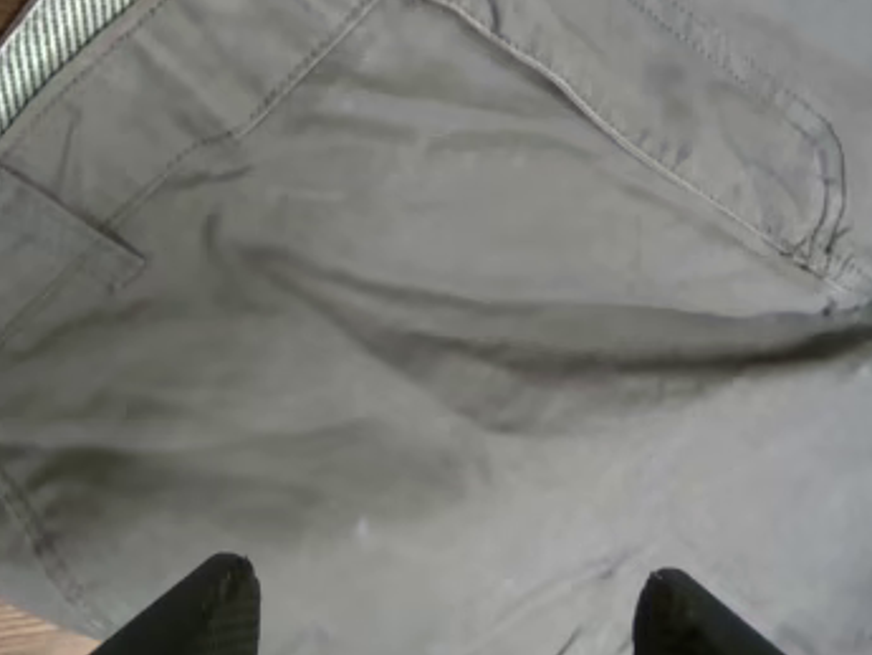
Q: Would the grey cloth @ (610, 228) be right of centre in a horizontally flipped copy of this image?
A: no
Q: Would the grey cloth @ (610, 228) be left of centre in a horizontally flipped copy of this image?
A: yes
